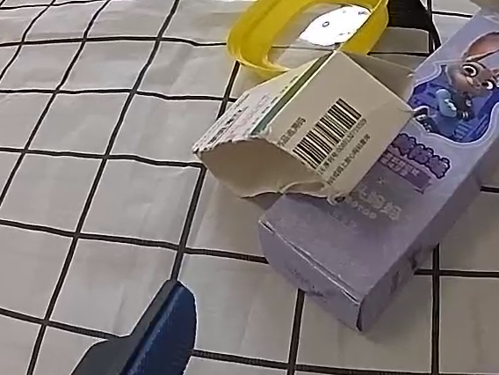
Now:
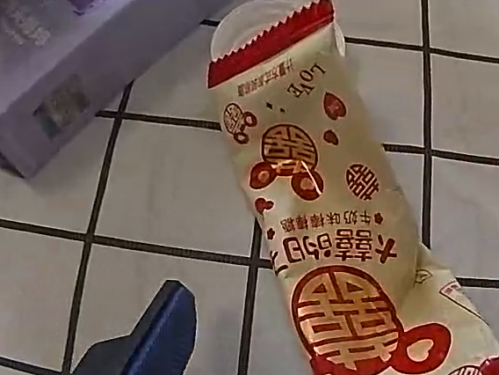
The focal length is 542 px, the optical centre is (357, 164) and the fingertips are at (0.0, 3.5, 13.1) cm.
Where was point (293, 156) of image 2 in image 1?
out of view
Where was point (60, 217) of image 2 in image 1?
[403, 362]
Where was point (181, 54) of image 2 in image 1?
[471, 217]
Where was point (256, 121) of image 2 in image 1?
out of view
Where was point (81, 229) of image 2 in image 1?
[426, 370]
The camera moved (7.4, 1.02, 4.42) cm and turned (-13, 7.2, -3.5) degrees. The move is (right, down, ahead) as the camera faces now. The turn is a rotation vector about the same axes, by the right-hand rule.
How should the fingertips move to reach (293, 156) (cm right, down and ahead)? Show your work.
Match in image 1: out of view, so can't triangulate
Estimated depth: about 13.6 cm
Right of the camera = (x - centre x) * depth / focal length = (293 - 357) * 13.6 / 542 = -1.6 cm
Down from the camera = (y - centre y) * depth / focal length = (156 - 164) * 13.6 / 542 = -0.2 cm
From the fingertips = (right, down, depth) - fingertips = (-1.6, -0.2, 13.6) - (0.0, 3.5, 13.1) = (-1.6, -3.7, 0.5) cm
Between the fingers? no
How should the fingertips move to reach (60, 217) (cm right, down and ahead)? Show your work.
Match in image 1: (403, 362)
Lens distortion: too large to triangulate
Estimated depth: about 13.6 cm
Right of the camera: about -8.4 cm
Down from the camera: about 1.5 cm
From the fingertips = (right, down, depth) - fingertips = (-8.4, 1.5, 13.6) - (0.0, 3.5, 13.1) = (-8.4, -2.0, 0.5) cm
Between the fingers? no
